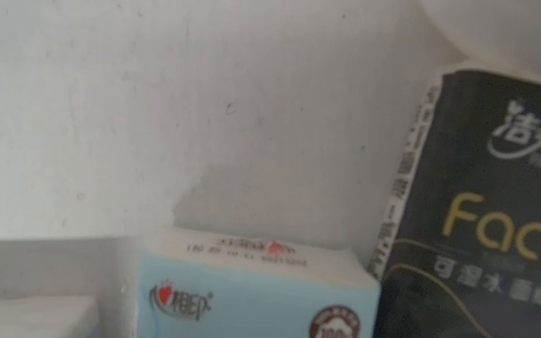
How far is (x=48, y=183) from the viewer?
8.8cm

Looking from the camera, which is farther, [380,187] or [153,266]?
[380,187]

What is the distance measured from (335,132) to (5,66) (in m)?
0.082

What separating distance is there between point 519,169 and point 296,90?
48 millimetres

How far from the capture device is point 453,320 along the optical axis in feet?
0.295

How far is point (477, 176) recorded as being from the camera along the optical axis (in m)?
0.087

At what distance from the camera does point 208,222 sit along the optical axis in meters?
0.094

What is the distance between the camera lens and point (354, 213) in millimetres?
97

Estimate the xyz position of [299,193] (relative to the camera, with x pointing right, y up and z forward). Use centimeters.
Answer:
(0.6, -0.6, 9.5)

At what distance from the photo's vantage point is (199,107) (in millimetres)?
90

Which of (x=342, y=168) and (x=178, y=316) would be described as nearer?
(x=178, y=316)

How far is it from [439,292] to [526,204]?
0.025m

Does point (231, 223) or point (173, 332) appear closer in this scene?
point (173, 332)

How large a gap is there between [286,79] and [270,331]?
5.3cm

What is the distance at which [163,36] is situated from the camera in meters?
0.086

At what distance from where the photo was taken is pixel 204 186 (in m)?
0.092

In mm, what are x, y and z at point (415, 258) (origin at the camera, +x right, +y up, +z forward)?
(31, -19, 89)

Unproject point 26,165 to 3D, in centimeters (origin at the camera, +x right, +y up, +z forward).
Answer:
(-6.3, 0.1, 8.6)

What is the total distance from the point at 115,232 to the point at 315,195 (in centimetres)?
5.2

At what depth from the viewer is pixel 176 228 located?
0.300 ft

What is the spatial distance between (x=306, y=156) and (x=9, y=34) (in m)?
0.078
